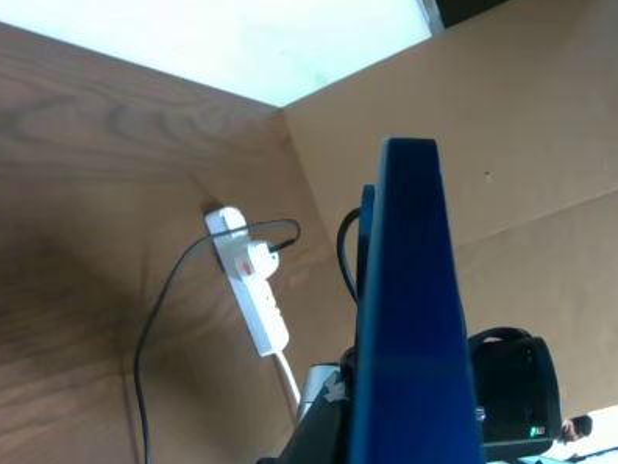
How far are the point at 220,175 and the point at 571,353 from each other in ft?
2.42

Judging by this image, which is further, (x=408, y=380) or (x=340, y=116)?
(x=340, y=116)

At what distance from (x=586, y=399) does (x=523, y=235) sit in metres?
0.35

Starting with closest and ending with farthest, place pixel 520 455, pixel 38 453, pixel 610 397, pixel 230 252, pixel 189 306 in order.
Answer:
1. pixel 520 455
2. pixel 38 453
3. pixel 189 306
4. pixel 230 252
5. pixel 610 397

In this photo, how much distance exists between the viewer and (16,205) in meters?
0.46

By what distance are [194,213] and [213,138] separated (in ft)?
0.56

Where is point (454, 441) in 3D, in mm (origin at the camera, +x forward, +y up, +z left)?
(59, -25, -18)

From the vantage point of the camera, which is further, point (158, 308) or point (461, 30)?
point (461, 30)

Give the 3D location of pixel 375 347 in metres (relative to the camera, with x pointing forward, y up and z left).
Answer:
(0.071, -0.016, -0.009)

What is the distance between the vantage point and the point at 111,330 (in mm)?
501

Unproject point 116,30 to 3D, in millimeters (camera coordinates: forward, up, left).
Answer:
(600, 225, 211)

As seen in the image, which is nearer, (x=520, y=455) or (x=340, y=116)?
(x=520, y=455)

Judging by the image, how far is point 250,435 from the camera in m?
0.62

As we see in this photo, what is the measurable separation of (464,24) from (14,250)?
0.83 meters

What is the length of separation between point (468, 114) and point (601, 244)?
14.05 inches

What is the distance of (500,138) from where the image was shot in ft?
3.08

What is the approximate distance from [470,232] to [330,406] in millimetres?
955

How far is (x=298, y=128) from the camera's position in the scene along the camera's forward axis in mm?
1098

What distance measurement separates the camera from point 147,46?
26.03 inches

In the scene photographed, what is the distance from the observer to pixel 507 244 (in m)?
0.96

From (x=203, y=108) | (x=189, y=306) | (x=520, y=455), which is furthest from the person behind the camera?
(x=203, y=108)

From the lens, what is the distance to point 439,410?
0.206 feet

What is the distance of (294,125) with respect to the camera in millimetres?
1100
